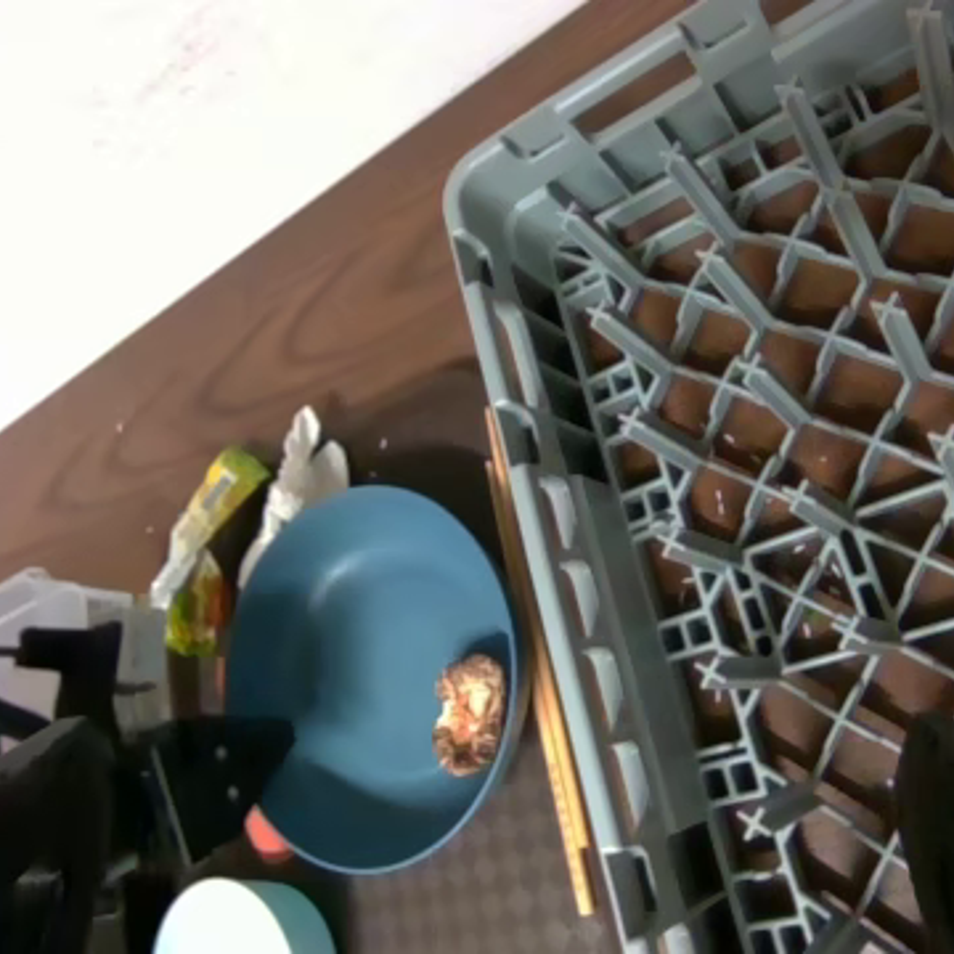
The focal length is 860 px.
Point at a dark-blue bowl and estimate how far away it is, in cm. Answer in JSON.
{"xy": [372, 597], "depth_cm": 52.2}
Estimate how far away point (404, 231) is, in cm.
57.7
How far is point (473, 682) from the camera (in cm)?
44.8
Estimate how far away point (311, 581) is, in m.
0.532
